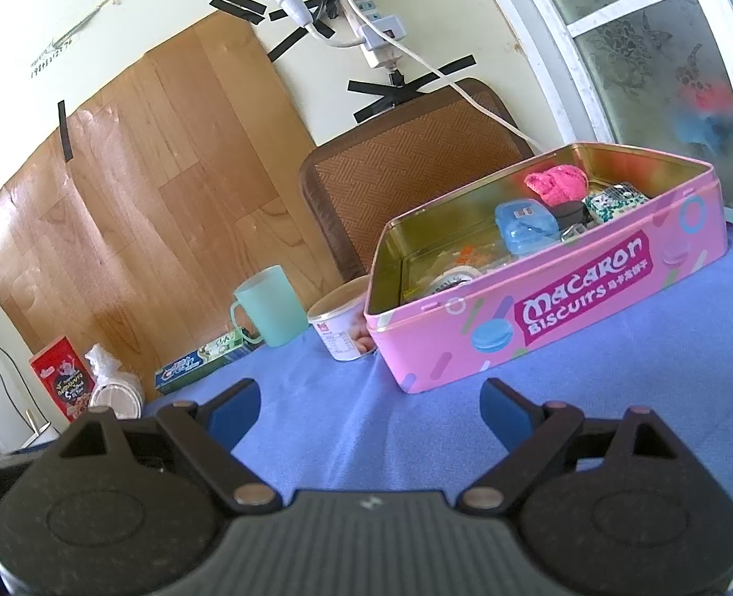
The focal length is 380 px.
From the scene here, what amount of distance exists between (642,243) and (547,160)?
315 millimetres

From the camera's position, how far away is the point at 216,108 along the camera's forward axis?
53.9 centimetres

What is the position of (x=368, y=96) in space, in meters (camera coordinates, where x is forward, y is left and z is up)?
(0.565, -0.002, 0.325)

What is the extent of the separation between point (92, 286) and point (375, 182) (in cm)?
56.4

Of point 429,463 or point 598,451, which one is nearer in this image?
point 598,451

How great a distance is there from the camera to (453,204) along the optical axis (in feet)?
1.705

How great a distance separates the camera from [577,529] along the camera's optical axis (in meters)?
0.044

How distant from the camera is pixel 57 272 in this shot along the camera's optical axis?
58.7 cm

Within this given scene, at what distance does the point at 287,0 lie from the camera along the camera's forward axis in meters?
0.425

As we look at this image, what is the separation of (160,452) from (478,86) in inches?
25.95

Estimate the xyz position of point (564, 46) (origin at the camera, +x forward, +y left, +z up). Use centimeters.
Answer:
(49.4, -34.0, 42.8)

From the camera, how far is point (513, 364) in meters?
0.254

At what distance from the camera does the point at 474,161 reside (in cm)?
57.9

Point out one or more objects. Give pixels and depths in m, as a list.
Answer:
- green patterned packet (614, 199): 0.309 m
- mint-green mug (271, 306): 0.544 m
- toothpaste box (201, 366): 0.587 m
- blue tablecloth (431, 434): 0.235 m
- paper cup (340, 334): 0.374 m
- blue plastic case (525, 226): 0.314 m

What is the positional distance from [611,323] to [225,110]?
598 mm

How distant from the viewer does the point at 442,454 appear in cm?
21.5

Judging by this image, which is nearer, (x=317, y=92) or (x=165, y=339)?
(x=317, y=92)

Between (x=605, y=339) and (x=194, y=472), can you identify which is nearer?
(x=194, y=472)
